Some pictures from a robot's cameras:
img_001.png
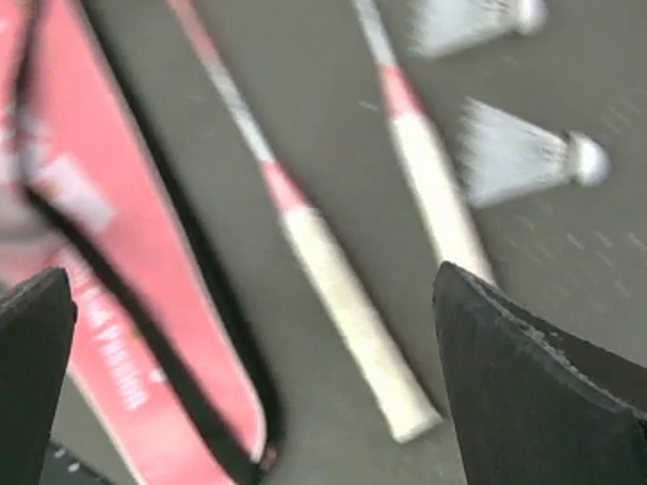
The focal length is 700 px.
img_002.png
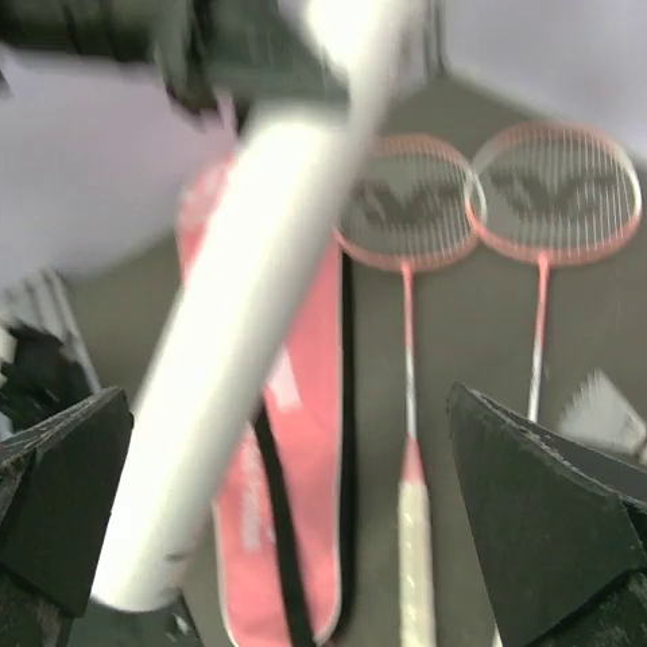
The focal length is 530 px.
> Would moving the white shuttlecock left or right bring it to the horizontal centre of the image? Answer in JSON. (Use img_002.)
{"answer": "left"}
